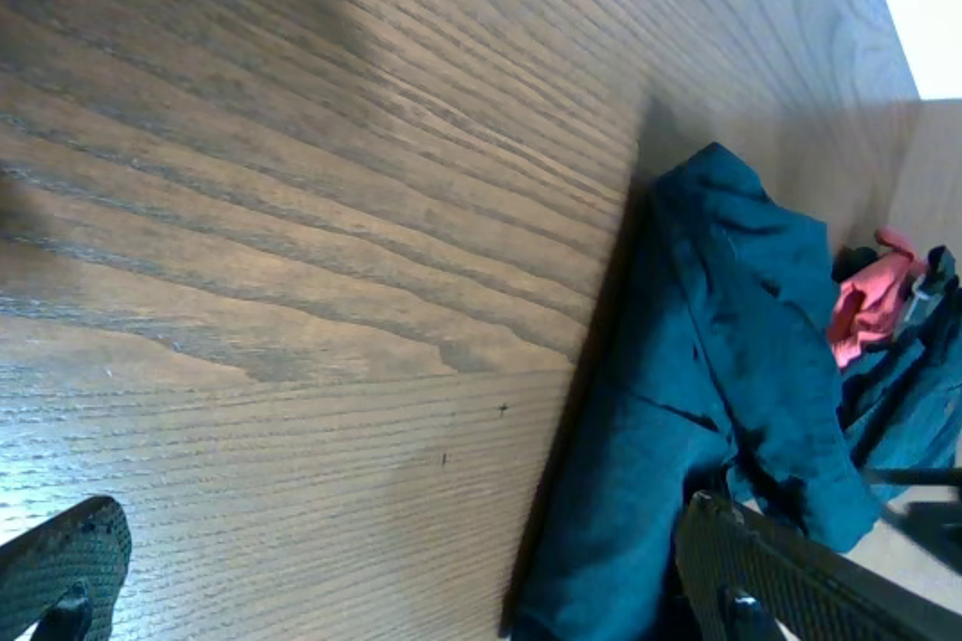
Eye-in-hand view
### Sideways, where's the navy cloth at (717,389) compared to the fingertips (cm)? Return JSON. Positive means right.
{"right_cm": 15.9}

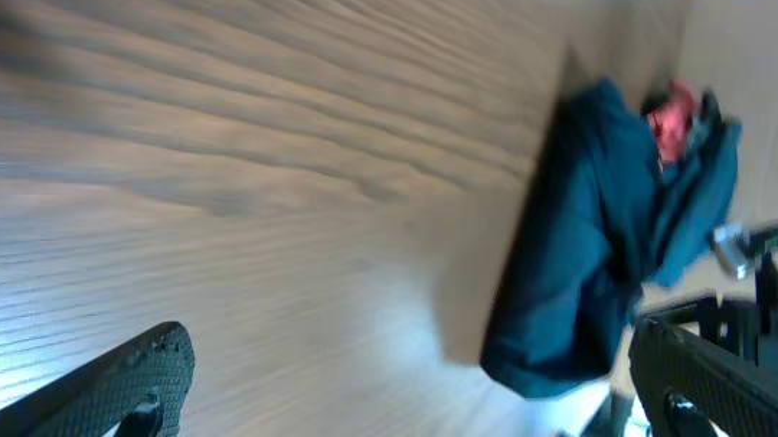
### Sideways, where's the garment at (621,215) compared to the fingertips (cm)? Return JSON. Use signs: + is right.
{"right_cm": 18.5}

